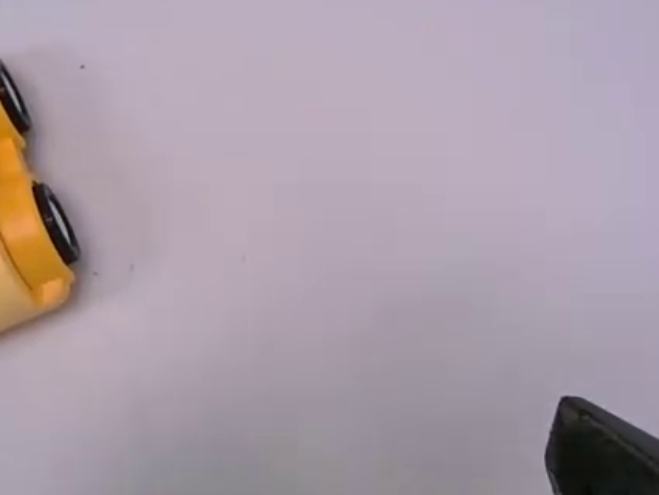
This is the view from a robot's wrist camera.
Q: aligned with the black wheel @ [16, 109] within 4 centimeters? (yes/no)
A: no
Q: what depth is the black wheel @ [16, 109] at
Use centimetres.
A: ~19.4 centimeters
